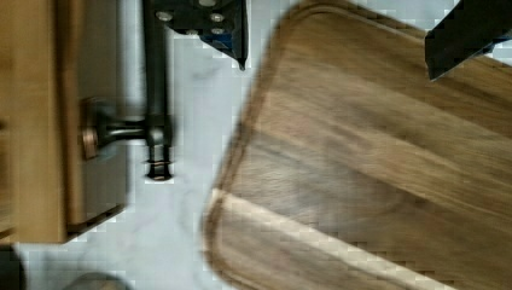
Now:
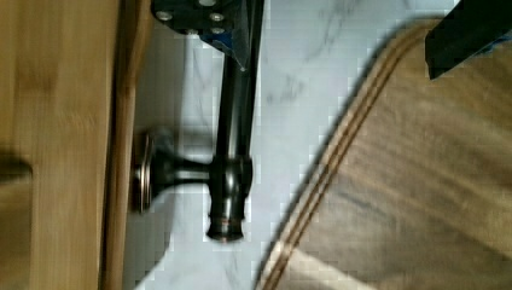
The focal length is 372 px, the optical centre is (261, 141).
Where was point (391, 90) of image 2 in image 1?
[287, 60]
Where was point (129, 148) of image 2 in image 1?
[73, 108]
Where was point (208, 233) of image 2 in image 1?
[148, 175]
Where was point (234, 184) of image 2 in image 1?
[159, 134]
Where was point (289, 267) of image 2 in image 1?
[224, 209]
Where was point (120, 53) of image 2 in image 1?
[60, 40]
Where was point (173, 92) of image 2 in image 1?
[114, 75]
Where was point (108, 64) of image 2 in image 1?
[51, 47]
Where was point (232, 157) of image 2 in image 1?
[156, 115]
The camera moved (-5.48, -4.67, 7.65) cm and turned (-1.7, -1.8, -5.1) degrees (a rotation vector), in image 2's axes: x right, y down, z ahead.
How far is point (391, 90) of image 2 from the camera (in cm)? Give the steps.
Match in image 1: (287, 60)
Lens distortion: small
With the camera's turn undone = (287, 60) rotated by (1.7, 1.8, 5.1) degrees = (307, 51)
Shift in x = 307 − 391 = -84 px
Pixels from centre = 307 − 261 = 46 px
Depth = (focal length × move right − pixels from centre × move ahead) ÷ shift = (372 × (-5.48) − 46 × 7.65) ÷ (-84) = (-2038.56 − 351.9) ÷ (-84) = -2390.46 ÷ (-84) = 28.5 cm
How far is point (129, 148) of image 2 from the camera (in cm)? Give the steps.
Match in image 1: (73, 108)
Lens distortion: small
With the camera's turn undone = (73, 108) rotated by (1.7, 1.8, 5.1) degrees = (91, 82)
Shift in y = 82 − 148 = -66 px
Pixels from centre = 82 − 141 = -59 px
Depth = (focal length × move down − pixels from centre × move ahead) ÷ shift = (372 × (-4.67) − (-59) × 7.65) ÷ (-66) = (-1737.24 − (-451.35)) ÷ (-66) = -1285.89 ÷ (-66) = 19.5 cm
